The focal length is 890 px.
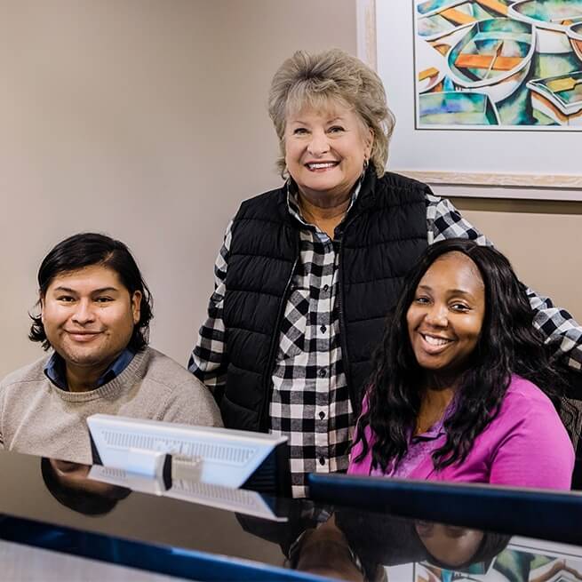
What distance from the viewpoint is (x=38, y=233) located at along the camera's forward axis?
3.28m

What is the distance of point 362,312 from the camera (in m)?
2.09

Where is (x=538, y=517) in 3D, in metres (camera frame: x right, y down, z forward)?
(0.27, 0.25, 0.98)

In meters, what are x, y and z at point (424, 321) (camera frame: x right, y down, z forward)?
(0.26, 0.06, 1.73)

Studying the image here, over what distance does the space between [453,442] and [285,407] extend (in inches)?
23.0

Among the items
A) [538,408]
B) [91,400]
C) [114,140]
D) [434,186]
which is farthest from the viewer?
[114,140]

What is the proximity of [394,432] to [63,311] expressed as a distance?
784mm

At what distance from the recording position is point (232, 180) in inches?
119

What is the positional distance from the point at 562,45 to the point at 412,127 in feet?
1.55

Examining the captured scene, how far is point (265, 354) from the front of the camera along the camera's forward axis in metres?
2.16

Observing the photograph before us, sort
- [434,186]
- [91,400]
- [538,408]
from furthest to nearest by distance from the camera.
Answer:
1. [434,186]
2. [91,400]
3. [538,408]

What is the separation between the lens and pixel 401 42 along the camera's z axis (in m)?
2.57

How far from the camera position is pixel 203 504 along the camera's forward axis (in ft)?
3.63

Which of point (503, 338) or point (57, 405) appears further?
point (57, 405)

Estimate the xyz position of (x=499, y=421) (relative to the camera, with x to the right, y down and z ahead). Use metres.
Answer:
(0.38, 0.24, 1.64)

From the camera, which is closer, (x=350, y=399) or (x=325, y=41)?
(x=350, y=399)

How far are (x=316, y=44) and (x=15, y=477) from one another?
1899 mm

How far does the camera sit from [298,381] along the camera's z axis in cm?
212

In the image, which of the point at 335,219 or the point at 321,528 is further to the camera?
the point at 335,219

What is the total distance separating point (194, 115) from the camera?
304cm

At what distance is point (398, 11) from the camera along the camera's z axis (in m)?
2.56

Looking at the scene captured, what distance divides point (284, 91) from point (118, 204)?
3.90ft

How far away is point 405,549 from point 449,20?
1867 mm
